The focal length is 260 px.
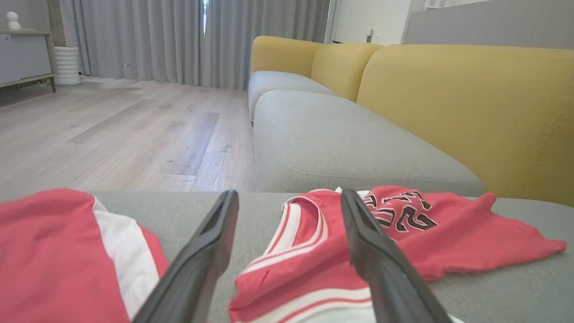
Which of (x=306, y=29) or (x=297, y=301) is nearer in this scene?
(x=297, y=301)

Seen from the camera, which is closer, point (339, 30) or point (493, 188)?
point (493, 188)

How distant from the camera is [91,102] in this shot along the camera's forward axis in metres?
2.12

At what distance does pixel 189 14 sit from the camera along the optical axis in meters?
3.15

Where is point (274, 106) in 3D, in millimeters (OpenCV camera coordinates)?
(-52, -234, 1142)

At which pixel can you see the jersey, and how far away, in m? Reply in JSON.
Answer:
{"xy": [427, 235], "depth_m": 0.288}

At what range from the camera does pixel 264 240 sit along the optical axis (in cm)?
28.3

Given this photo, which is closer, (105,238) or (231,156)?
(105,238)

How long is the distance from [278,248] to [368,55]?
1.60 metres

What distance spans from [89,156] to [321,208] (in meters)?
1.36

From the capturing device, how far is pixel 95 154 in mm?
1274

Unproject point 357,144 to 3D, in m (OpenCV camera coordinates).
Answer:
(0.188, -0.046, 0.705)

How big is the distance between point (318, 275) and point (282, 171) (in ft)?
1.28

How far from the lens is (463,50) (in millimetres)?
917

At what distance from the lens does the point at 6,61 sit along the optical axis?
5.734 feet

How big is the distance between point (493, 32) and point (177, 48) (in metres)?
3.19

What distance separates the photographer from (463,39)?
126.3cm

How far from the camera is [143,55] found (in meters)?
3.24
